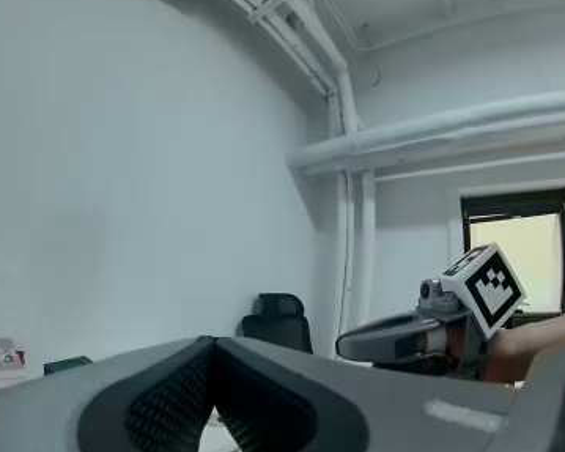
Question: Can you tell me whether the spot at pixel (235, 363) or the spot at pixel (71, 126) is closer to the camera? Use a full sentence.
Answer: Looking at the spot at pixel (235, 363) and the spot at pixel (71, 126), the camera sits closer to the spot at pixel (235, 363).

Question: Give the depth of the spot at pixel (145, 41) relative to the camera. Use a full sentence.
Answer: From where the picture was taken, the spot at pixel (145, 41) is about 89.0 centimetres away.

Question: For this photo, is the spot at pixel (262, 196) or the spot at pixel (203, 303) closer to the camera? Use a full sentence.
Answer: Out of the spot at pixel (262, 196) and the spot at pixel (203, 303), closest to the camera is the spot at pixel (203, 303).

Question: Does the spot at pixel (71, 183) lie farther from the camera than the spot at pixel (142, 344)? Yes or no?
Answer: no

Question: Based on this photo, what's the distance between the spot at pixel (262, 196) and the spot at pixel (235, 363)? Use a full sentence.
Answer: The distance of the spot at pixel (262, 196) from the spot at pixel (235, 363) is about 150.8 centimetres.

